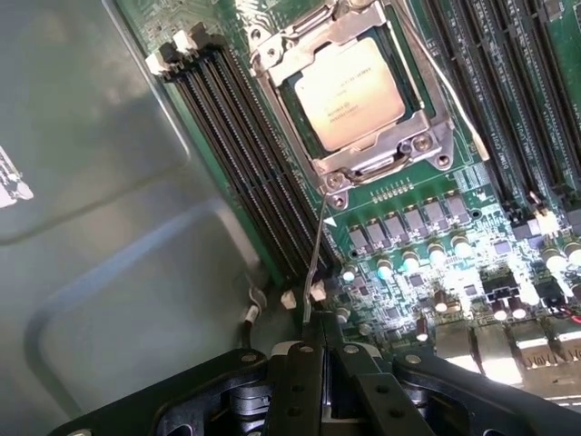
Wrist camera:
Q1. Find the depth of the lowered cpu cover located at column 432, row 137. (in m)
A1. Approx. 0.162 m

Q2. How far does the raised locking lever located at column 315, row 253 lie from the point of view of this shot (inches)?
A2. Approx. 8.0 in

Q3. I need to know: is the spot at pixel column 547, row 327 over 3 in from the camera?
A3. Yes

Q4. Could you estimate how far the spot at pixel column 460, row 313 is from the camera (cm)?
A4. Approx. 19.7 cm

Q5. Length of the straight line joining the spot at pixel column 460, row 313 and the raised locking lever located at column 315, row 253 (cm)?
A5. Approx. 8.7 cm

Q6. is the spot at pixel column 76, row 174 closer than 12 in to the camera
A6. Yes

